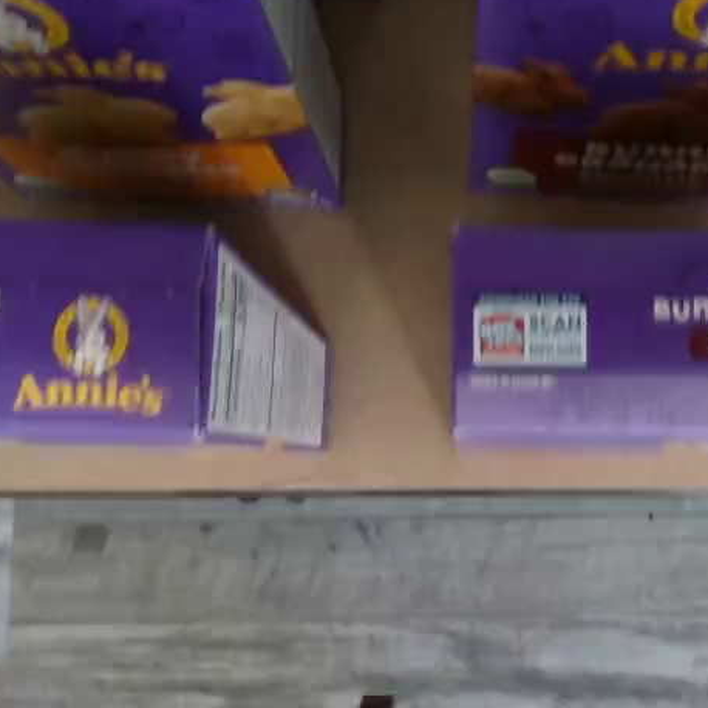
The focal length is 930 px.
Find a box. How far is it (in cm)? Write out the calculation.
Location: (110, 333)
Endpoints: (142, 442), (147, 225)
Size in pixels = sqrt((147 - 142)^2 + (442 - 225)^2) = 217 px
Real size: about 4.7 cm
Distance = focal length * real size / size in pixels = 930 * 4.7 / 217 = 20.1 cm
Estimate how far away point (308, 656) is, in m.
0.454
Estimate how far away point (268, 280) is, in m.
0.406
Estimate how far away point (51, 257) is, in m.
0.204
